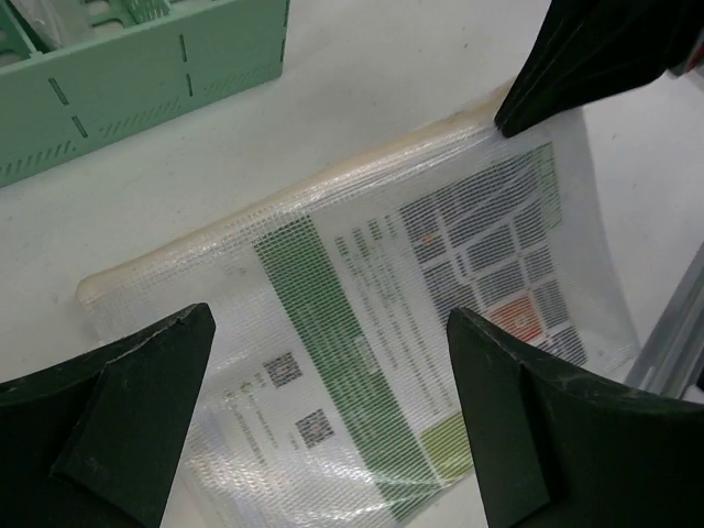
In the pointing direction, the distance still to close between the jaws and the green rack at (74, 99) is 164 mm.
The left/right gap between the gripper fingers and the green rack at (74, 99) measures 162 mm to the left.
